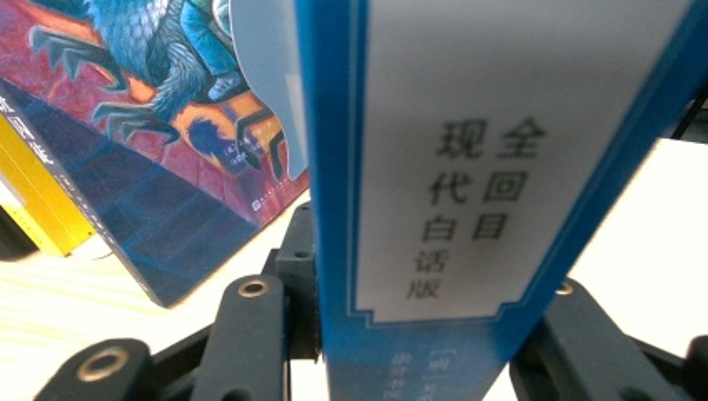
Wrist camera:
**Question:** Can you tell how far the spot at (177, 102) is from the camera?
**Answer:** The camera is 165 millimetres from the spot at (177, 102).

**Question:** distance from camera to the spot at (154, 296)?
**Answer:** It's about 172 millimetres away.

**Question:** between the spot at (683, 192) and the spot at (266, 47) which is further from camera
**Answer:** The spot at (683, 192) is the farther one.

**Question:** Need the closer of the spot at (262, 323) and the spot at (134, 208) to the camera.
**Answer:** Should be the spot at (262, 323).

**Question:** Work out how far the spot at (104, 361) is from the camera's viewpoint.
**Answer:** It's about 56 millimetres away.

